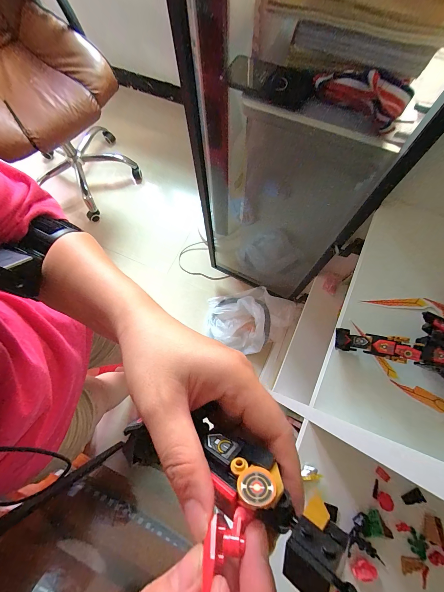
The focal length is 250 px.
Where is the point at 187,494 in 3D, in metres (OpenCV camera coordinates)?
(-0.014, 0.083, 0.104)

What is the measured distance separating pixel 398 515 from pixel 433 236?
1.373 ft

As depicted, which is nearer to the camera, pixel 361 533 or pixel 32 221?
pixel 32 221

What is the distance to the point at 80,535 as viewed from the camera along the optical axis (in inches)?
20.06

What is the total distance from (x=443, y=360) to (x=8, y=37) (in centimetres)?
140.2

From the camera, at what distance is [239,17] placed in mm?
605

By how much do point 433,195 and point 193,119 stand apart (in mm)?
421

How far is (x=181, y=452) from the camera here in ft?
0.358

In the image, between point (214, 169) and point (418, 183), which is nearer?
point (418, 183)

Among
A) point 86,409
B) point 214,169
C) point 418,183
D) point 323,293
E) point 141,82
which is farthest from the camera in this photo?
point 141,82

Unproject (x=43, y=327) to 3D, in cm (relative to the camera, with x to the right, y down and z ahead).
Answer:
(-26.6, 4.7, 37.0)

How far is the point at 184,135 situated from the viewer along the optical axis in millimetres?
1289

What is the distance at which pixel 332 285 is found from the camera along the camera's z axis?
2.306ft

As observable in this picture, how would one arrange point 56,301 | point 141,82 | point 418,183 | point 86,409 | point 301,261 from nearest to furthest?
point 56,301
point 418,183
point 86,409
point 301,261
point 141,82

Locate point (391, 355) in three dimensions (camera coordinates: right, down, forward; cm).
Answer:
(21.1, 7.5, 31.1)

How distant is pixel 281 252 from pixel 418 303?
74.0 cm

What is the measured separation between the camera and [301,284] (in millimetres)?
920

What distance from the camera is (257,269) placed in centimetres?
110.0

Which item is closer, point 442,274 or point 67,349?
point 67,349

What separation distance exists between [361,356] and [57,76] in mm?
1181

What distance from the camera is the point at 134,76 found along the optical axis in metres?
1.299

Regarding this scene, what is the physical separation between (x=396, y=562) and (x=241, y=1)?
1.004 metres

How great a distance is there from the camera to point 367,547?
285 millimetres
